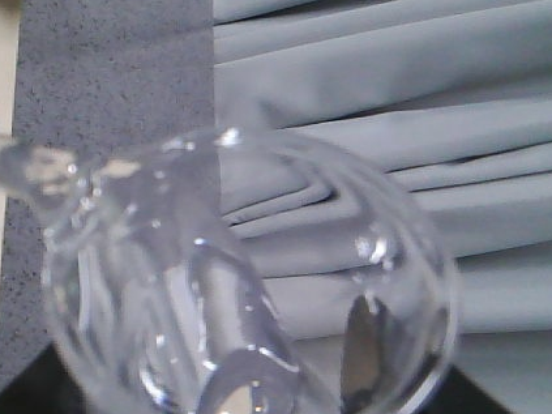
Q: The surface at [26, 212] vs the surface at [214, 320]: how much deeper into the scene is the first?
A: around 10 in
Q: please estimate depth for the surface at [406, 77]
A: around 24 in
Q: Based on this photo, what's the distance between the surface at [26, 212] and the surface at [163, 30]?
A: around 10 in
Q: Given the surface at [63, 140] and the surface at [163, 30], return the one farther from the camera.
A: the surface at [163, 30]
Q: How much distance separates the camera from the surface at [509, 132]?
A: around 22 in
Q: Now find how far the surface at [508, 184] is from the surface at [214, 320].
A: around 20 in
